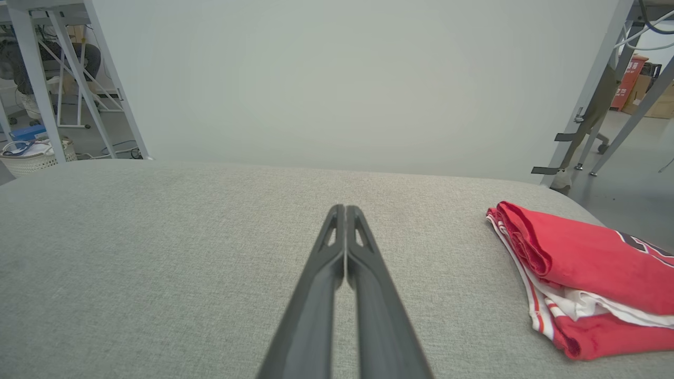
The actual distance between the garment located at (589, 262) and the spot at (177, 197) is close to 506mm.
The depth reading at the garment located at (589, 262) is 237mm.
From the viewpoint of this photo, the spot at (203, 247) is 296mm away.
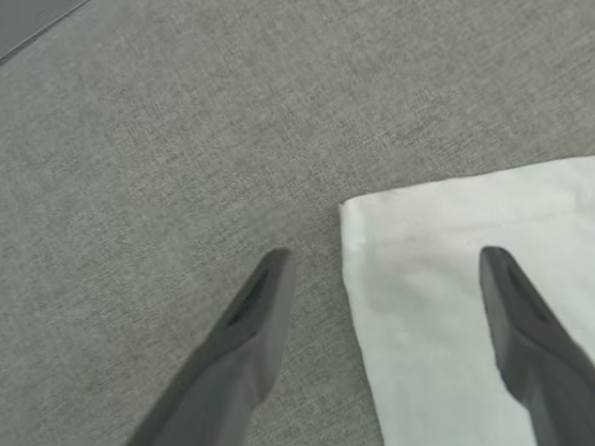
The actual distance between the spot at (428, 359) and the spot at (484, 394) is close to 21mm.
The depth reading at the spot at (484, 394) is 138mm.
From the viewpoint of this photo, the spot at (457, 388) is 140mm away.
